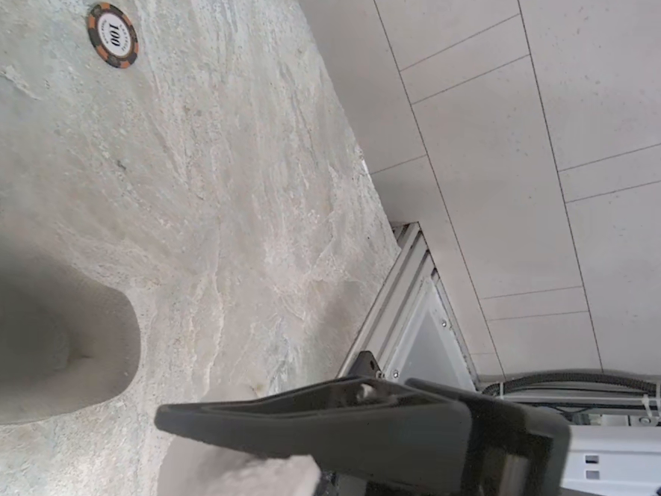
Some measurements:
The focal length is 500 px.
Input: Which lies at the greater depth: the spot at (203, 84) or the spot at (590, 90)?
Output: The spot at (590, 90).
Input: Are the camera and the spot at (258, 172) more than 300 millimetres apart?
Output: Yes.
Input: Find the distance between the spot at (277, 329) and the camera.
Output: 461 millimetres.
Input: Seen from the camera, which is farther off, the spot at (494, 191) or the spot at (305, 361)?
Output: The spot at (494, 191).
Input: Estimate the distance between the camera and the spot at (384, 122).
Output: 665 millimetres.
